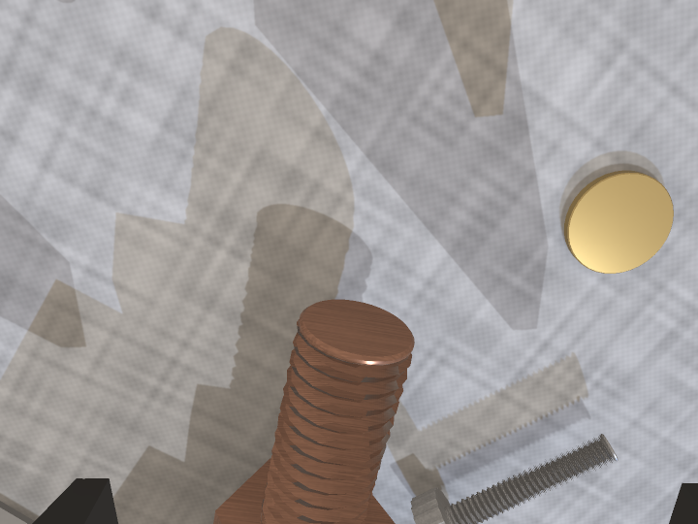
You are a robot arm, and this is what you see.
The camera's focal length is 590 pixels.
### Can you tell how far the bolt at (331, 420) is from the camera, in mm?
93

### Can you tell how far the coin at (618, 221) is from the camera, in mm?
106

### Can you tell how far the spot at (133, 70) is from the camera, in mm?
94

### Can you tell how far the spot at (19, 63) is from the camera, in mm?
93

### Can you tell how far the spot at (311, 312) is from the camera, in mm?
97

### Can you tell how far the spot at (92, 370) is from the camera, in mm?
115

